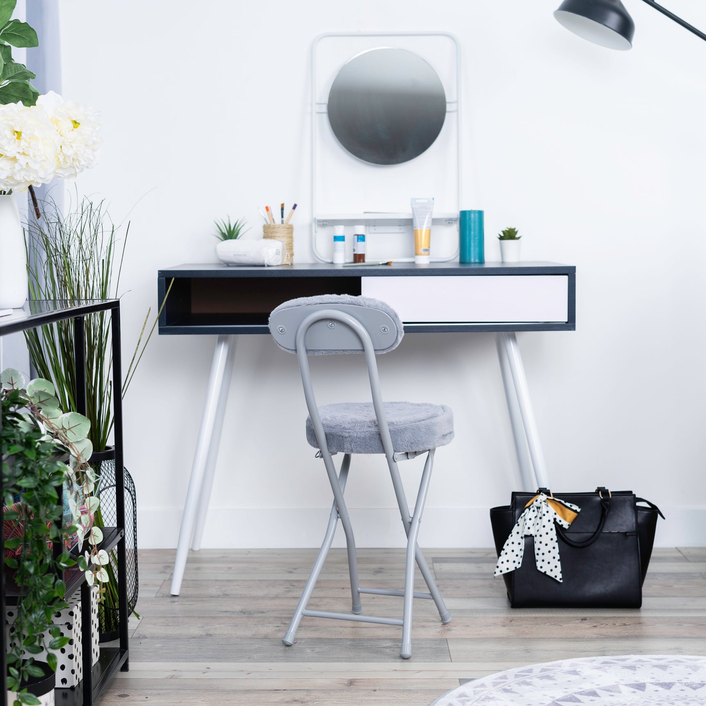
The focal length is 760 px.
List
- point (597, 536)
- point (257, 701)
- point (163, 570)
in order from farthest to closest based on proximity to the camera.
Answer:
point (163, 570) → point (597, 536) → point (257, 701)

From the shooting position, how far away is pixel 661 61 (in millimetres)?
2412

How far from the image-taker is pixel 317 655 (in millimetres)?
1761

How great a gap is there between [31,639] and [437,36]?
2065 mm

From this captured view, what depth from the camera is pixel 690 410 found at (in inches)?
99.3

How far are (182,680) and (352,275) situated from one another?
1.08 metres

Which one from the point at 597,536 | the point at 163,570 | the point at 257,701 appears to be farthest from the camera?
the point at 163,570

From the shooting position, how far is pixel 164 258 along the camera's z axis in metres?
2.51

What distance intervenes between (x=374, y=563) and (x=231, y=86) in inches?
62.5

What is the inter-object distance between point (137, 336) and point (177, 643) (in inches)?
42.4

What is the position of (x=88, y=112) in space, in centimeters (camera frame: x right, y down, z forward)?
(-48, -44, 138)

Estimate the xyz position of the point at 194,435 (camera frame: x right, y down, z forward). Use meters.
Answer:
(-0.53, 0.28, 2.56)

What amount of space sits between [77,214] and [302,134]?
782mm

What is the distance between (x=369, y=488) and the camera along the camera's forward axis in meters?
2.55

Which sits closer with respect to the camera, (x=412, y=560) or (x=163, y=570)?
(x=412, y=560)

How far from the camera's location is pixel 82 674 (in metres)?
1.53

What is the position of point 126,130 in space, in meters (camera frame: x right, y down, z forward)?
(-0.73, -0.72, 2.45)

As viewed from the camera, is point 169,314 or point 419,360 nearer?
point 169,314

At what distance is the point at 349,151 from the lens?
2453 millimetres

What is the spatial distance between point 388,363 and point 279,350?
366mm

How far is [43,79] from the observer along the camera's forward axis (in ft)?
7.65

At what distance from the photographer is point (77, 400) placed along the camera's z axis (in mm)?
1498

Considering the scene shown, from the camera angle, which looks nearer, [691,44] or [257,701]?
[257,701]
